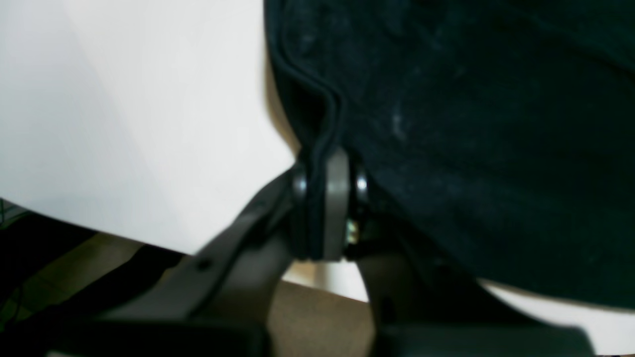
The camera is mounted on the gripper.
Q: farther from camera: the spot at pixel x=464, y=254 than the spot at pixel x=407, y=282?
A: yep
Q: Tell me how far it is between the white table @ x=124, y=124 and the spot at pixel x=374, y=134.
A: about 12.3 cm
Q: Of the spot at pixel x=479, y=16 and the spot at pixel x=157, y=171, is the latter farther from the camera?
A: yep
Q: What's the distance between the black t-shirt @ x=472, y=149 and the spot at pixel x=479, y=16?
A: about 5.4 cm
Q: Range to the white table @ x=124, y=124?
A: about 13.3 cm
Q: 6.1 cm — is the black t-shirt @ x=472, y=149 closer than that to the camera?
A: nope
